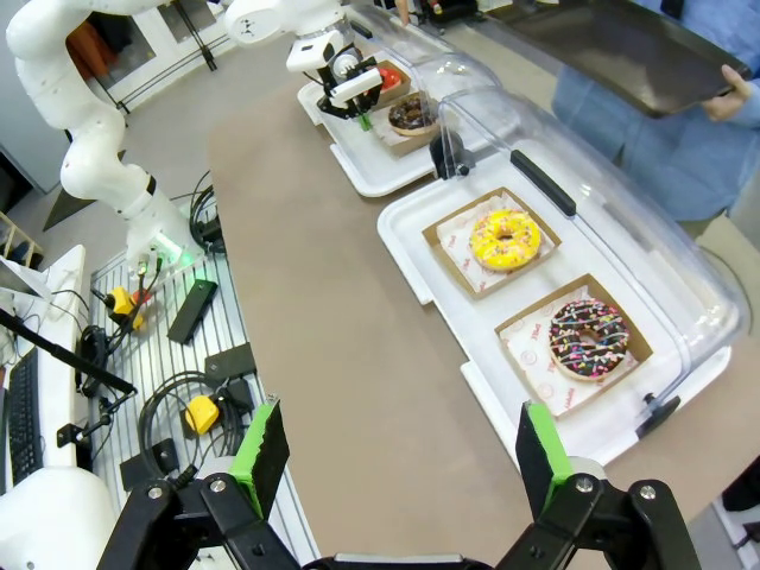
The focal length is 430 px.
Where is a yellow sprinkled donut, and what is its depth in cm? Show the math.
Location: (505, 240)
Endpoints: (470, 240), (539, 240)
Size in the image = 539 - 470 = 69 px
True size ≈ 9.2 cm
Distance from the camera = focal length · true size / size in the image = 430 · 9.2 / 69 = 57.3 cm
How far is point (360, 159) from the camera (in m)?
0.74
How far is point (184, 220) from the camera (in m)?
0.97
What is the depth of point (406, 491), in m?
0.45
